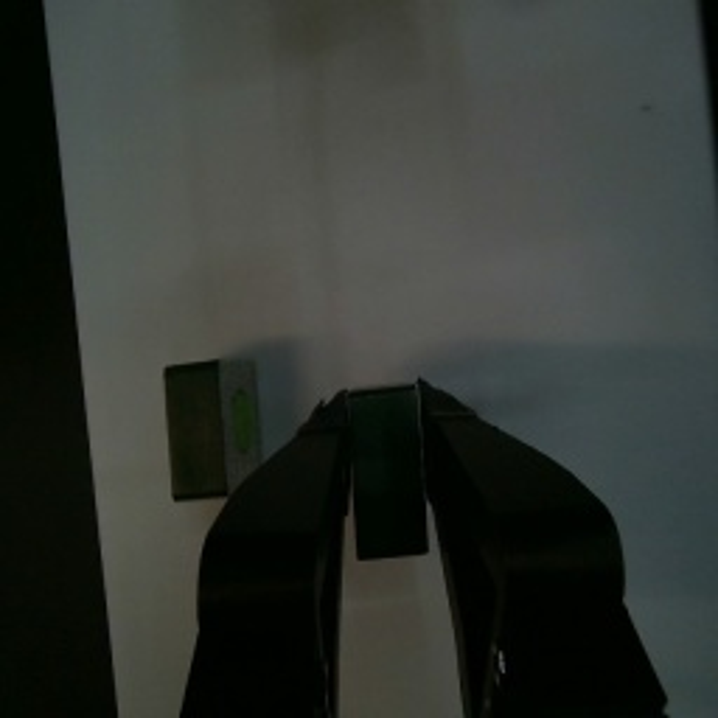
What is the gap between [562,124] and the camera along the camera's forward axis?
18.9cm

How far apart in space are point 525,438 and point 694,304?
8.2 cm

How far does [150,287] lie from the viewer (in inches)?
8.31

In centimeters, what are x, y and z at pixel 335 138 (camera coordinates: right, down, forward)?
(-1.2, -7.5, 19.9)

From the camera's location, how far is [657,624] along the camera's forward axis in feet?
0.626

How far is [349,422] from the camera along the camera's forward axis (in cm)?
11.8

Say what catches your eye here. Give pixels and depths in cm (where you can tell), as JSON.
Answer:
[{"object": "dark block", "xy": [388, 509]}, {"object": "board", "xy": [422, 172], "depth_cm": 19.6}]

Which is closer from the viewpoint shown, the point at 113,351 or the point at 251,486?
the point at 251,486

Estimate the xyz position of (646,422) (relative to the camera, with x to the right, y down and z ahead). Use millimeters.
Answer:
(124, 20, 189)

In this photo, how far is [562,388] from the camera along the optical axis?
0.630 ft

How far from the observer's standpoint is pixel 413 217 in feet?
0.648

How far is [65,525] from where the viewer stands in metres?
0.221

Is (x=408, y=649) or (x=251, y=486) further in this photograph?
(x=408, y=649)

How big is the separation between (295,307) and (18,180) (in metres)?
0.148

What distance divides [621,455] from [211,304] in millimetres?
193

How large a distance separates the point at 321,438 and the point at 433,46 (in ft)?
0.500

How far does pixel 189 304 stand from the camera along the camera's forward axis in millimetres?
209

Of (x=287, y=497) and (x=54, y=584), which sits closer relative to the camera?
(x=287, y=497)
